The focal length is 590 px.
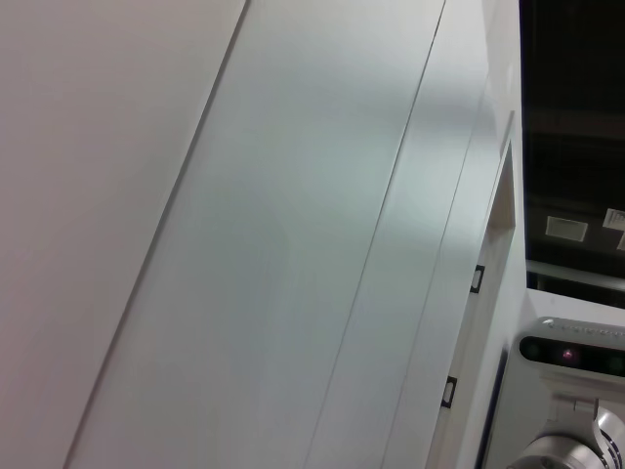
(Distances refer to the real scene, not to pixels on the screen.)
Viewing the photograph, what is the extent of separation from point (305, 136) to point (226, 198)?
12.4 centimetres

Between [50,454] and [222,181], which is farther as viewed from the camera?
[222,181]

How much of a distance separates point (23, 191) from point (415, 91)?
59.9 centimetres

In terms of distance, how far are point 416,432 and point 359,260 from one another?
718 mm

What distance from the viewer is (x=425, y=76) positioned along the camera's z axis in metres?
0.812

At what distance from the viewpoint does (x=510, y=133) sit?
5.744 ft

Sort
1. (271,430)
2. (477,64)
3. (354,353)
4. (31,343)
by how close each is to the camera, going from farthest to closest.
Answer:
(477,64), (354,353), (271,430), (31,343)

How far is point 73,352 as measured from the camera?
320 mm

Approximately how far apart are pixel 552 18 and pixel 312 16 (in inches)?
135.12

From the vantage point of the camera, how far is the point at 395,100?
713 mm

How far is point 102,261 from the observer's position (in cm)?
32.5

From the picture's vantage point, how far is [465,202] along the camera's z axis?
129.1cm

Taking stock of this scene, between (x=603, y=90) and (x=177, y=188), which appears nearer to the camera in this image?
(x=177, y=188)

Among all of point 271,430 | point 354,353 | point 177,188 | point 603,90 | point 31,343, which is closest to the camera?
point 31,343

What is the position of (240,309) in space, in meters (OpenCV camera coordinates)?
(-0.051, 0.057, 0.467)

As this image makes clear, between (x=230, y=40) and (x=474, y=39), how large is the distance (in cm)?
77.8

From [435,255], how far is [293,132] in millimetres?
676

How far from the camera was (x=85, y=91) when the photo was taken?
0.966 ft

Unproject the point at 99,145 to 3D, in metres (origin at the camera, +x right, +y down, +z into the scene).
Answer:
(-0.107, -0.047, 0.309)

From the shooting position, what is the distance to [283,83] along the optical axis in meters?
0.462

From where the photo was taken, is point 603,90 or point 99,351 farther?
point 603,90

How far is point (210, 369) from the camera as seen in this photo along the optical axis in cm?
44.4

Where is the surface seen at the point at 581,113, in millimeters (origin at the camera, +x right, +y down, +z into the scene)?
(1858, -833, 4054)
